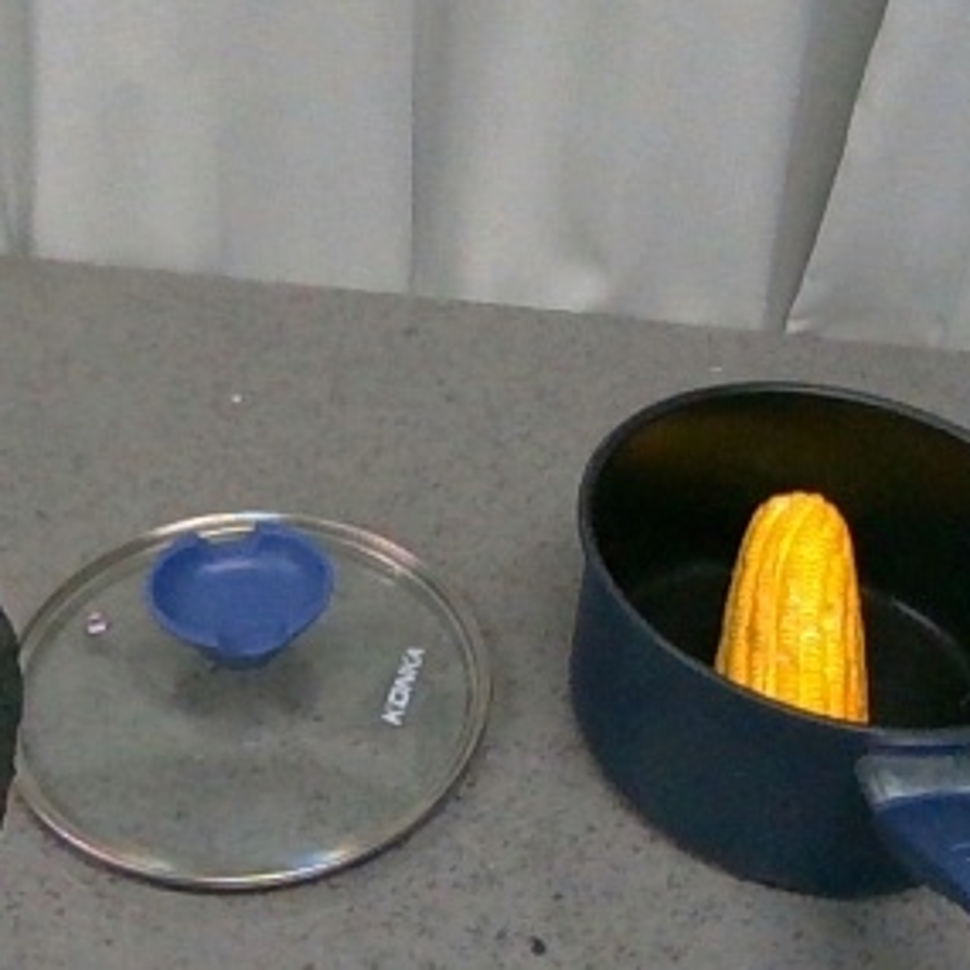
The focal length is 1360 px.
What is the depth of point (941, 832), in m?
0.345
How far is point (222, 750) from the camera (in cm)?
45.9
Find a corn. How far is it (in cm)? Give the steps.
Location: (794, 621)
Edge pixels: (726, 609), (859, 609)
Size in pixels = 859 - 726 = 133 px
Actual size ~ 4.2 cm
Distance = focal length * actual size / size in pixels = 1360 * 4.2 / 133 = 42.9 cm
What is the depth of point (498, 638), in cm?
51.5
